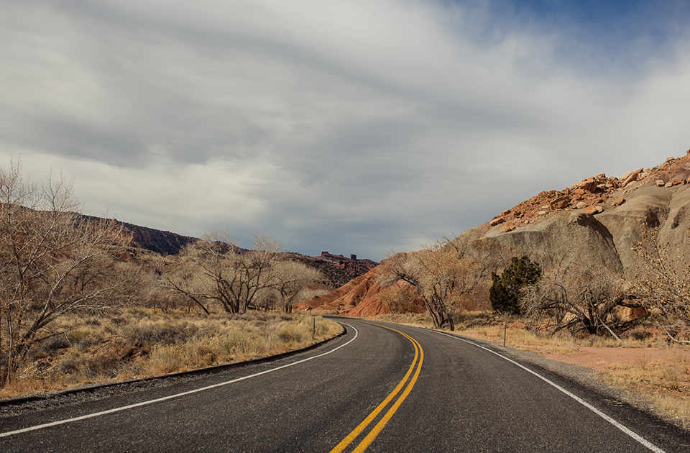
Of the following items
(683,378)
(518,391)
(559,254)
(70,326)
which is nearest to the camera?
(518,391)

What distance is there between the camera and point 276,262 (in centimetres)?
3972

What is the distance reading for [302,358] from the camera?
11766 millimetres

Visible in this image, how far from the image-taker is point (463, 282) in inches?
1382

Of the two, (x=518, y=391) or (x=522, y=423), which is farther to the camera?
(x=518, y=391)

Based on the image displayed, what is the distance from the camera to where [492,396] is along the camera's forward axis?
6.64 m

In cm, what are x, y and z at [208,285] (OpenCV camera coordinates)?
(-1684, 729, 4006)

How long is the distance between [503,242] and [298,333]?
52.0 m

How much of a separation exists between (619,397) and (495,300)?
3795 cm

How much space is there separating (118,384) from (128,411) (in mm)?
2336

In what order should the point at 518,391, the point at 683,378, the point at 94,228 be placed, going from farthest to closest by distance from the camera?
the point at 94,228 → the point at 683,378 → the point at 518,391

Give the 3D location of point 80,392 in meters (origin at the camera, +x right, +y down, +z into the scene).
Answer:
(-5.20, 3.27, 6.40)

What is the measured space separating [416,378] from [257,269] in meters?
31.0

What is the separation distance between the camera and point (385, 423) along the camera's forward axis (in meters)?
4.88

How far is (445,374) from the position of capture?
883 centimetres

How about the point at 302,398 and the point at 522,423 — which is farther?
the point at 302,398

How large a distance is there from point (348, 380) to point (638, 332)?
2240 cm

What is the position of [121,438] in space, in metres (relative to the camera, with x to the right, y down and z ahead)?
(-2.91, 2.77, 4.25)

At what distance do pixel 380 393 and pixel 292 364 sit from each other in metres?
4.53

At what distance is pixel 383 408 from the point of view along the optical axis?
5.61 meters

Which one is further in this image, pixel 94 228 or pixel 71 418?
pixel 94 228

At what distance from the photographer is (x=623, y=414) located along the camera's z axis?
570cm

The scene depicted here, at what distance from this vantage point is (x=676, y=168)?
7000 cm
